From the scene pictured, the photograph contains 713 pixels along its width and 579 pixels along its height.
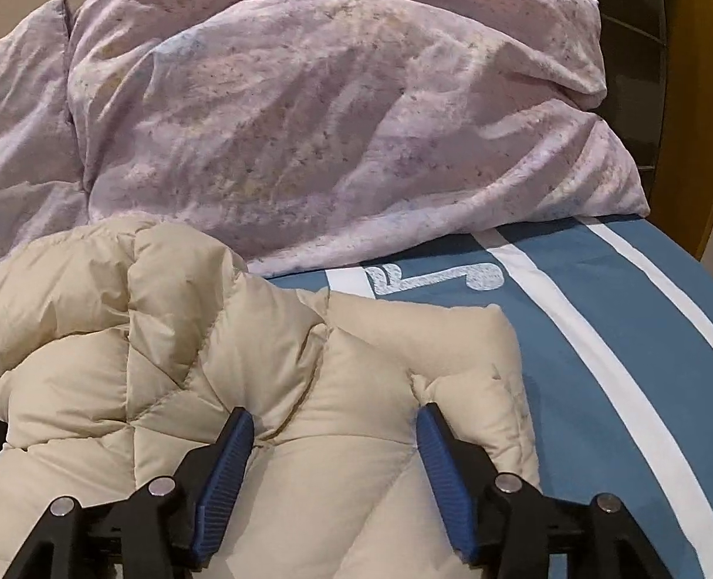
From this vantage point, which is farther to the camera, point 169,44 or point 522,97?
point 522,97

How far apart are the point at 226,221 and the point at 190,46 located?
144 millimetres

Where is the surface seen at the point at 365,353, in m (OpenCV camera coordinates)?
(0.003, 0.021, 0.119)

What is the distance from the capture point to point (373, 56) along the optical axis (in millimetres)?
214

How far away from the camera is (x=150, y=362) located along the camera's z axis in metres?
0.101

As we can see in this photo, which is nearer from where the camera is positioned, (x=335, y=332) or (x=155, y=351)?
(x=155, y=351)

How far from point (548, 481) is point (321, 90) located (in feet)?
0.880

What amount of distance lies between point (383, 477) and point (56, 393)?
0.358 feet

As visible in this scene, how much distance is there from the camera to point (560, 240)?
290 millimetres

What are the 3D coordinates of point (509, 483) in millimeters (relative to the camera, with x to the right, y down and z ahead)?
(36, 43, 69)

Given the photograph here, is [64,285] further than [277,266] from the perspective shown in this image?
No

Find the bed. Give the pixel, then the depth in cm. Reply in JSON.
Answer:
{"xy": [631, 389], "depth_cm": 16.3}

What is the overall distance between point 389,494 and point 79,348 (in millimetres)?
112

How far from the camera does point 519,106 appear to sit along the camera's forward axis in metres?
0.250

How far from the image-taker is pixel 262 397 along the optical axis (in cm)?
10.7

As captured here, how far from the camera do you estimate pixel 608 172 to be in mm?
290

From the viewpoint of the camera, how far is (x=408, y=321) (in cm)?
12.9

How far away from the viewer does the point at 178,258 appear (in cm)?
11.3
